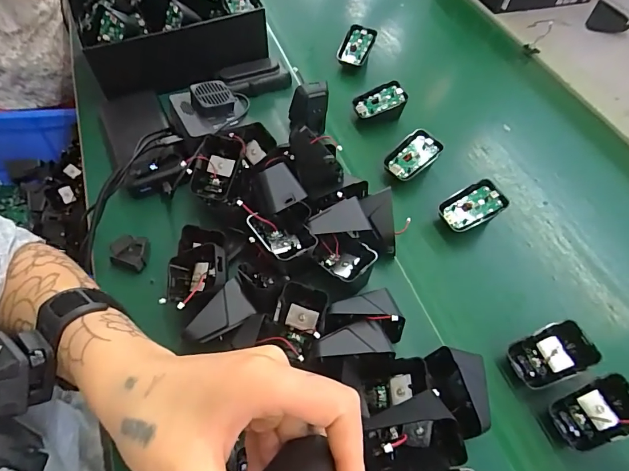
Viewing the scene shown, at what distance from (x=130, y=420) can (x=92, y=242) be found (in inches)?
11.74

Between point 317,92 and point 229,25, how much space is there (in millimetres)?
157

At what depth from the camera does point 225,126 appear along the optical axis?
0.456 m

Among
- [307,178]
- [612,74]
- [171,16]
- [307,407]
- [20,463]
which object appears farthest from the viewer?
[612,74]

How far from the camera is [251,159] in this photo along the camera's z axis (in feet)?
1.576

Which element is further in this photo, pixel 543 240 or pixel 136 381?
pixel 543 240

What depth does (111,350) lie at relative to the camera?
21.9 cm

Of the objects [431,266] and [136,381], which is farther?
[431,266]

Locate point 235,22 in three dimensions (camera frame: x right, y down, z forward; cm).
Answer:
(-10.3, -27.8, 51.7)

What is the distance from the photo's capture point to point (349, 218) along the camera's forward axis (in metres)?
0.392

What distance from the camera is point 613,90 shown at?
0.637m

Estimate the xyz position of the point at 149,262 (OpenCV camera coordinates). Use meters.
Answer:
(-0.168, 0.028, 0.406)

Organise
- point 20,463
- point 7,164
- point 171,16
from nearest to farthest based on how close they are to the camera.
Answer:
point 20,463 < point 171,16 < point 7,164

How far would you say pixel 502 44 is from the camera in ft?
2.334

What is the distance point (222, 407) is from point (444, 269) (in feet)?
1.074

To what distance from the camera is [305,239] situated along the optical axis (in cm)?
38.3

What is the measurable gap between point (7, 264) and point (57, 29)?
73.3 centimetres

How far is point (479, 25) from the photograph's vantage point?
74.6 cm

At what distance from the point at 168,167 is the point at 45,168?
553 mm

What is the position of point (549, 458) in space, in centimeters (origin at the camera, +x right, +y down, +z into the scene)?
(20.1, 19.0, 33.9)

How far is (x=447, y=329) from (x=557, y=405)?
0.357 ft

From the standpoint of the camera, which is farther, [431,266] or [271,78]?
[271,78]

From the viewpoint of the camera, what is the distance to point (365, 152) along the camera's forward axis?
52.9 centimetres
